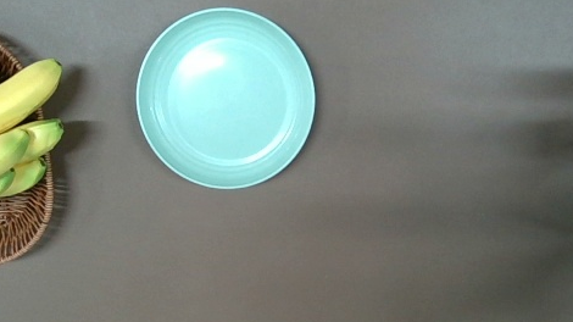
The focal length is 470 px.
<question>Ignore everything else; how wide is the plate @ (224,82)?
A. 101 millimeters
B. 381 millimeters
C. 196 millimeters</question>
<answer>C</answer>
